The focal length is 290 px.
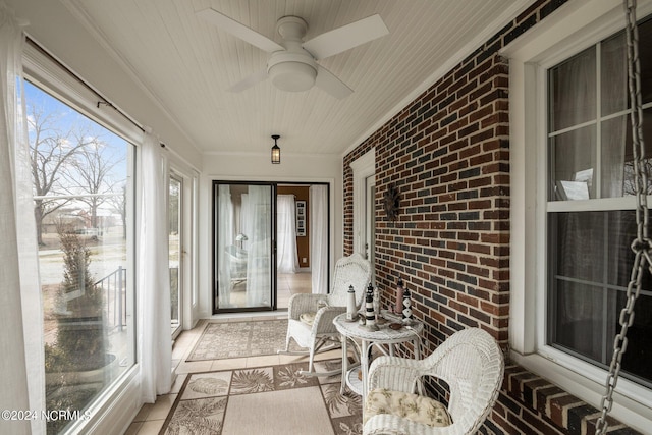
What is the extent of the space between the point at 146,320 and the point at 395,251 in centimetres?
216

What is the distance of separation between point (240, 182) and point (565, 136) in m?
3.94

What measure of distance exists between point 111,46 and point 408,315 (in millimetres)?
2564

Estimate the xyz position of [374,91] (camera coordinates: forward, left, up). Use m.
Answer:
(2.39, -0.39, 1.03)

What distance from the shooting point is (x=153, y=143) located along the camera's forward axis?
226cm

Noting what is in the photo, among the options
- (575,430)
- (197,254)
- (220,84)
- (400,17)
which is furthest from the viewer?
(197,254)

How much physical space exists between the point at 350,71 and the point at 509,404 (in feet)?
7.13

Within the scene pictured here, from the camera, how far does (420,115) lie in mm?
2328

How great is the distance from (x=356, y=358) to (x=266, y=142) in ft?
9.10

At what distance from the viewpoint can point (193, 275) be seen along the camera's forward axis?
4035 millimetres

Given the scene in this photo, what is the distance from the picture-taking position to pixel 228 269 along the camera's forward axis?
4.53 m

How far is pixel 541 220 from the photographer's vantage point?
1496mm

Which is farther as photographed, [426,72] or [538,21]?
[426,72]

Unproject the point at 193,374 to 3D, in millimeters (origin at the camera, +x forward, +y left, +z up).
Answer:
(2754, 1247, -1471)

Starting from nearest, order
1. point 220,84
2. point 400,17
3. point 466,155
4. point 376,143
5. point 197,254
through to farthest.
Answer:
point 400,17, point 466,155, point 220,84, point 376,143, point 197,254

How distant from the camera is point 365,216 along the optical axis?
381cm

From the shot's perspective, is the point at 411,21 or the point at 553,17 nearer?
the point at 553,17

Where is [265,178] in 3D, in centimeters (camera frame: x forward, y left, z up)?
(448, 92, 59)

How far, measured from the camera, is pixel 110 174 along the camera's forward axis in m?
2.02

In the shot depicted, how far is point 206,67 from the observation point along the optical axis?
200cm

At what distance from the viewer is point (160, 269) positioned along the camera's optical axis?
2.34 m

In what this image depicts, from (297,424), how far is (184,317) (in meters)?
2.45

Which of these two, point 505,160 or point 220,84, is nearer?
point 505,160
